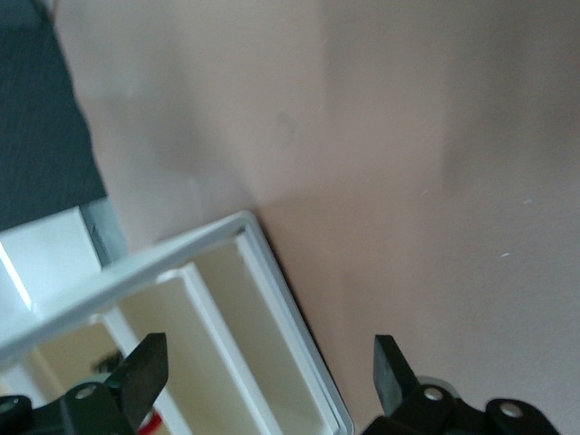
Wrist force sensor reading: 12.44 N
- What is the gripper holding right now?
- Nothing
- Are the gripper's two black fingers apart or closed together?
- The two fingers are apart.
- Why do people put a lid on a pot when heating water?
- A lid keeps the heat in, so the water boils sooner.
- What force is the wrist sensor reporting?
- 12.44 N
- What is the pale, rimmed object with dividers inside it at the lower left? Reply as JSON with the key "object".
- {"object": "compartment tray"}
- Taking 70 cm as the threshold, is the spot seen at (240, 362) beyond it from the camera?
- nope
